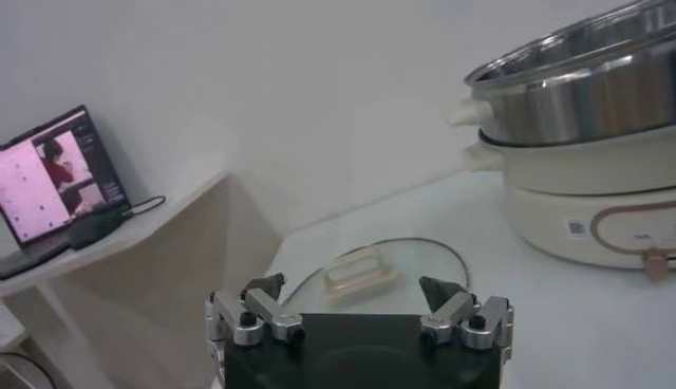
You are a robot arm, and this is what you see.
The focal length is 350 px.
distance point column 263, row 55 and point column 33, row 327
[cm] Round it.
91
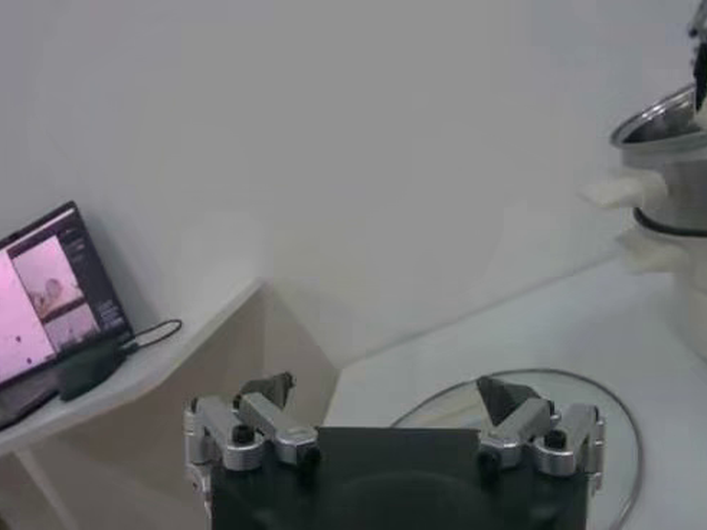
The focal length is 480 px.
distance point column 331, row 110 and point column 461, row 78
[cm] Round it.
20
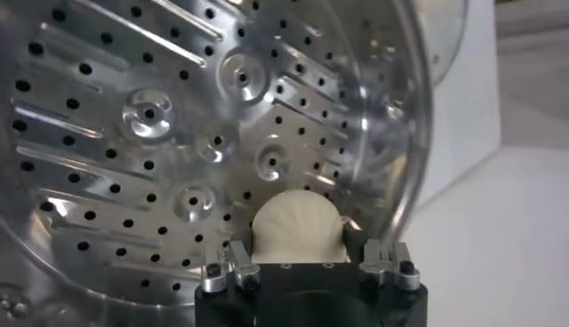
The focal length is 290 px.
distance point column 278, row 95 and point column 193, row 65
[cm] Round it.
7
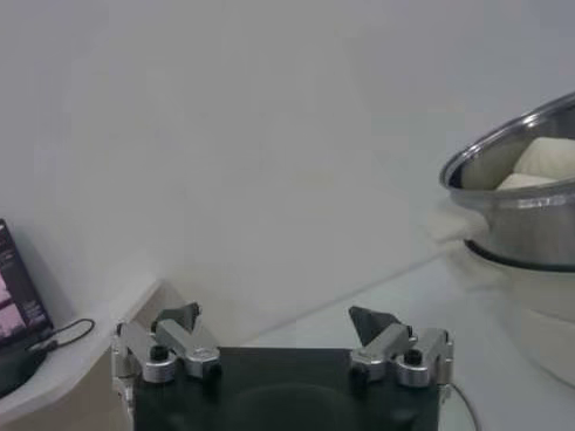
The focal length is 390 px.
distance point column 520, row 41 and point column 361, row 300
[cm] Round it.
51
